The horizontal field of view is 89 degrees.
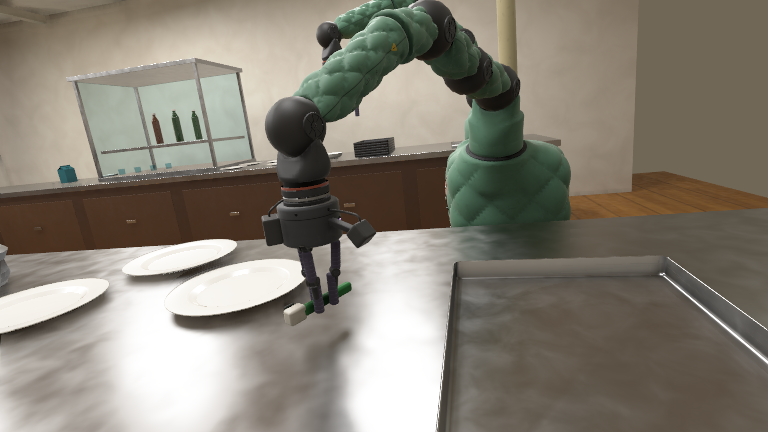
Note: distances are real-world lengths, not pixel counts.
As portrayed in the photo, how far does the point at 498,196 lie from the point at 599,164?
4.661 m

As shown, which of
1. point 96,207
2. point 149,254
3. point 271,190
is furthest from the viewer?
point 96,207

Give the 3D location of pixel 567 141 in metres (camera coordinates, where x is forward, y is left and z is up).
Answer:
(5.004, -2.338, 0.949)

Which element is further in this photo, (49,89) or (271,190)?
(49,89)

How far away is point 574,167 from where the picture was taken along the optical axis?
5.068 m

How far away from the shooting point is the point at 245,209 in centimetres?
372.2

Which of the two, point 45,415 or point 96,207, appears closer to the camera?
point 45,415

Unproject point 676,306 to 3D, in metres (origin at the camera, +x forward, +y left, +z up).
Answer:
(0.526, -0.392, -0.121)

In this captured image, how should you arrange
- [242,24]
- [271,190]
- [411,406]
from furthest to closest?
[242,24] > [271,190] > [411,406]

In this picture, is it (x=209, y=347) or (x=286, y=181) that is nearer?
(x=286, y=181)

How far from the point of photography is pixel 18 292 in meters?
0.841

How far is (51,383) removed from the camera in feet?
1.688

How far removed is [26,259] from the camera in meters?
1.186

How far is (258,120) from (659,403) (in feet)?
18.964

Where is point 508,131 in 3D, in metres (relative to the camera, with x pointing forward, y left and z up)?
(1.005, -0.319, 0.216)

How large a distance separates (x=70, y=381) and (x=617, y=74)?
18.531ft

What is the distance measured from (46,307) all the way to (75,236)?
13.774 feet

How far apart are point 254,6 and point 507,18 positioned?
16.642 ft

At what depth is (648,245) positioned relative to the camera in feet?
2.477

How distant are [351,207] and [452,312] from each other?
303.0 cm

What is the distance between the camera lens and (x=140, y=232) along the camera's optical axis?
3963 millimetres

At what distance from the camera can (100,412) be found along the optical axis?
44.6 centimetres

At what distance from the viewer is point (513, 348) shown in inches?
18.66
